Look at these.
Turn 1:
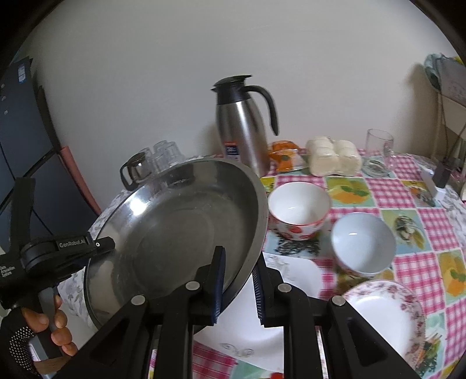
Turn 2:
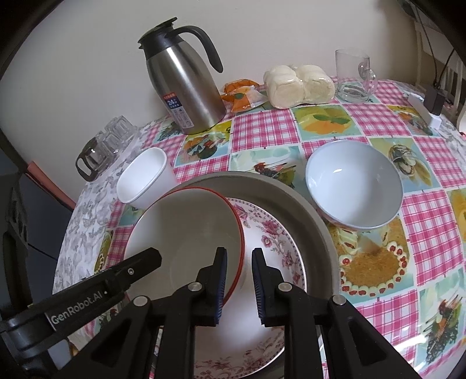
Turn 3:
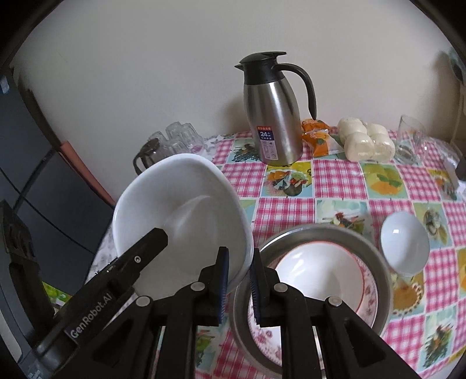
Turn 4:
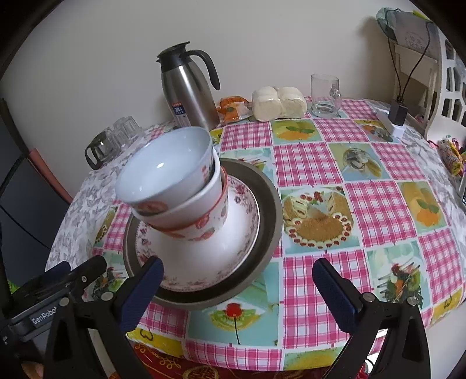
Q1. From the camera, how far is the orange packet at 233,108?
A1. 44.8 cm

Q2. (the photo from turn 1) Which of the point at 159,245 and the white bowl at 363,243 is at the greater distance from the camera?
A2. the white bowl at 363,243

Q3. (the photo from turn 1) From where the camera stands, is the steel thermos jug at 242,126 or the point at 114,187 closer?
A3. the steel thermos jug at 242,126

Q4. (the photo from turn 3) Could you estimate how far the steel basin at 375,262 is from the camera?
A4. 18.6 cm

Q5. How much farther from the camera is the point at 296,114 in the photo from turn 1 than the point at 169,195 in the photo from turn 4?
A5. 37.3 cm

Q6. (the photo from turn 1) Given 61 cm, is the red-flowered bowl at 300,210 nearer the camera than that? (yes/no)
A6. yes

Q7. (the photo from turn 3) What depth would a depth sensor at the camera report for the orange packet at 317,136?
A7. 39.5 cm

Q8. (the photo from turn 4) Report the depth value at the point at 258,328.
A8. 17.7 cm

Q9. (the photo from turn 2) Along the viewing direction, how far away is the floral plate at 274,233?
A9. 15.4 cm

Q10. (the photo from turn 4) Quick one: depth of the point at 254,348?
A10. 16.1 cm

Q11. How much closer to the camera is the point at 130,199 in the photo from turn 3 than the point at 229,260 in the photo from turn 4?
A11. 7.3 cm

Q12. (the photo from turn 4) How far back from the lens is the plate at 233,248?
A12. 21.4 cm

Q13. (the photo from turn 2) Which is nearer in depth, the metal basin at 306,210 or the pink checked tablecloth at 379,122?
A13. the metal basin

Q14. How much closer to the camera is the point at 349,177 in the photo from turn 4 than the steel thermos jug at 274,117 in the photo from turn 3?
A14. 6.0 cm

